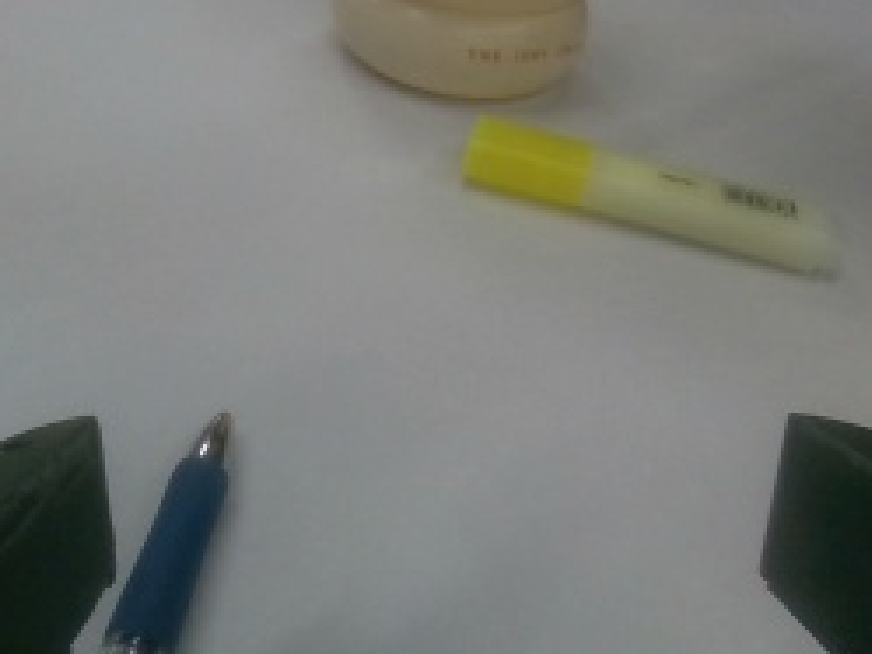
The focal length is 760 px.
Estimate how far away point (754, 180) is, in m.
0.279
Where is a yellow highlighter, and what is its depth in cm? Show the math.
Position in the image: (527, 162)
Edge pixels: (471, 147), (833, 245)
Apparent span = √((833 - 471)² + (245 - 147)²) = 375 px
True span ≈ 11.5 cm
Depth = focal length × true span / apparent span = 760 × 11.5 / 375 = 23.3 cm
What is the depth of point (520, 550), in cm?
16.0
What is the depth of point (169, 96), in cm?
27.2
